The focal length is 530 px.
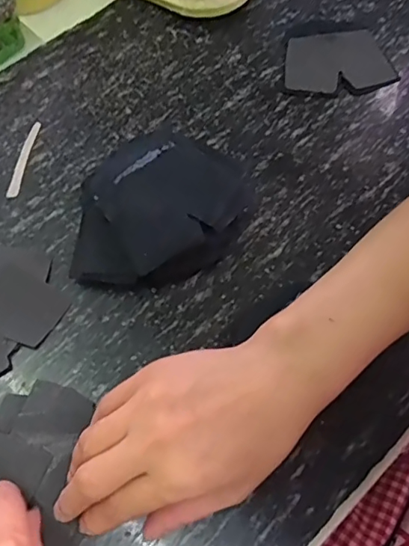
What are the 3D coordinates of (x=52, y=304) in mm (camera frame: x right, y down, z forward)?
(-99, 21, 338)

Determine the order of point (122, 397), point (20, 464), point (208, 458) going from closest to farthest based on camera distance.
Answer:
point (208, 458) → point (122, 397) → point (20, 464)

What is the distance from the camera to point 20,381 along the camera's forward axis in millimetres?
319

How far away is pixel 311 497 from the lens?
0.31 m

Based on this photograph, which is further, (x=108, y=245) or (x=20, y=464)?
(x=108, y=245)

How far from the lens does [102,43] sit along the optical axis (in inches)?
17.18

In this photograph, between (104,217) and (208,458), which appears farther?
(104,217)

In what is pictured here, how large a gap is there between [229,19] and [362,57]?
11.4 centimetres

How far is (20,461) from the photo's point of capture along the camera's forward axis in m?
0.30

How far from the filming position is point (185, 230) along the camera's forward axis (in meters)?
0.34

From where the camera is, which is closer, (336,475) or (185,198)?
(336,475)

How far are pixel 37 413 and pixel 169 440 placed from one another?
107mm

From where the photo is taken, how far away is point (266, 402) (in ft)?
0.84

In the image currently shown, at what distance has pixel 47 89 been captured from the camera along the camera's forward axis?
41.4cm

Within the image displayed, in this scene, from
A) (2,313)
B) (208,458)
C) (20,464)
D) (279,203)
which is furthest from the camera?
(279,203)

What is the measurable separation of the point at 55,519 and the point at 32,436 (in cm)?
4.9

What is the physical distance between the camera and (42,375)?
32.2 centimetres

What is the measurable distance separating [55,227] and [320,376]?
209mm

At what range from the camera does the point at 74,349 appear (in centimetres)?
33.1

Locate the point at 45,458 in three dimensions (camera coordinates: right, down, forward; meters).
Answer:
(-0.093, 0.109, 0.298)

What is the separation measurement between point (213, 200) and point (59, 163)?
12.2cm

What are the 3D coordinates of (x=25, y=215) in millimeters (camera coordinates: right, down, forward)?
(-127, -41, 368)

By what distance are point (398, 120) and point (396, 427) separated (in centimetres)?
23.9
